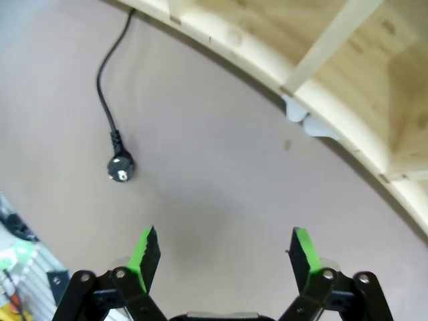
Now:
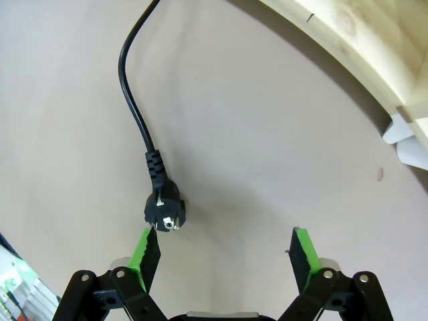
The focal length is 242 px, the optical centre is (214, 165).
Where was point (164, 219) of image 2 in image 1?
[119, 172]
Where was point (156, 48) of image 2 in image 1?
[121, 69]
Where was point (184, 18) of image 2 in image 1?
[140, 48]
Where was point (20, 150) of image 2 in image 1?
[29, 139]
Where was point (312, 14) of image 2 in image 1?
[210, 37]
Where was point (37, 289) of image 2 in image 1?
[30, 269]
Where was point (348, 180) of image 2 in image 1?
[256, 149]
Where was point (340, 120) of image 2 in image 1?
[247, 107]
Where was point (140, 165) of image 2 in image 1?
[110, 143]
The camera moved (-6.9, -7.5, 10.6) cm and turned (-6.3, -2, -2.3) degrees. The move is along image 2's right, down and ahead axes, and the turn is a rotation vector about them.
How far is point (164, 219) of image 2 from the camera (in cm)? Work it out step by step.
In image 1: (119, 172)
Lens distortion: too large to triangulate
Depth ≈ 19.4 cm
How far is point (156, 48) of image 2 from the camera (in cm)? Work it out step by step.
In image 1: (121, 69)
Lens distortion: too large to triangulate
Depth ≈ 22.5 cm
